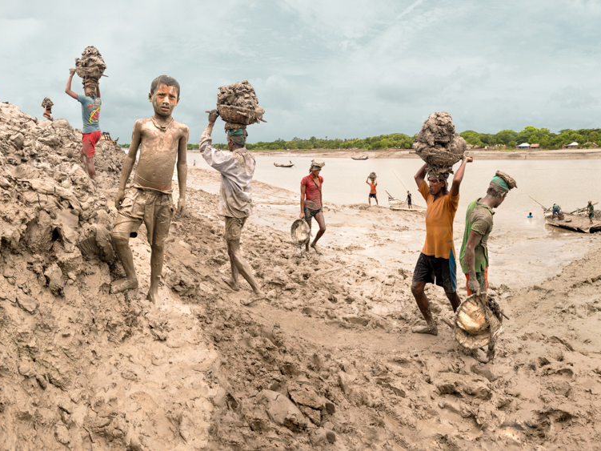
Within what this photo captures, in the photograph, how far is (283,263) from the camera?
22.7ft

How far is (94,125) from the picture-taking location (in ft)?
22.6

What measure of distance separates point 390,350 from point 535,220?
13.3 meters

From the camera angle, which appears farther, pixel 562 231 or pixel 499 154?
pixel 499 154

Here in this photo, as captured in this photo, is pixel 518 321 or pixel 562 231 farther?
pixel 562 231

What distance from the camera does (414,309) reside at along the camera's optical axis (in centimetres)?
536

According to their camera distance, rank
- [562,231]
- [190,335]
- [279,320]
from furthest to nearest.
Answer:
[562,231] > [279,320] > [190,335]

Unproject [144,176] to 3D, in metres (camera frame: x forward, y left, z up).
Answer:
(3.50, 1.21, 0.38)

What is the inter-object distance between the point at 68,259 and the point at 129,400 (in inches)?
42.6

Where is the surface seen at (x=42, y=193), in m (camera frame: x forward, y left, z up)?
(3.34, 1.88, 0.23)

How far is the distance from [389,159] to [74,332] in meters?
58.6

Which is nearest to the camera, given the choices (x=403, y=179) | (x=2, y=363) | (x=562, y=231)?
(x=2, y=363)

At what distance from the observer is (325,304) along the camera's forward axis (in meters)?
5.44

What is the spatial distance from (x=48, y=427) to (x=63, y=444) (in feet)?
0.40

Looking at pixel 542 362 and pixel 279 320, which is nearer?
pixel 542 362

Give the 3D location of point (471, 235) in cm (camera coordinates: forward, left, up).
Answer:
(385, -154, -9)

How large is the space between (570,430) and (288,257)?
4796mm

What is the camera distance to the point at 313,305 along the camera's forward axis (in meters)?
5.34

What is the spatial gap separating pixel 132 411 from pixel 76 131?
6945 mm

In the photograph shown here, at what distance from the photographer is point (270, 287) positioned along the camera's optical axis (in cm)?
584

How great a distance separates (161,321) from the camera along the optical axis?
3.42 m

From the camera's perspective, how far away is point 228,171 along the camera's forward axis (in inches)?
187

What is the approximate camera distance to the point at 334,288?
6064 millimetres
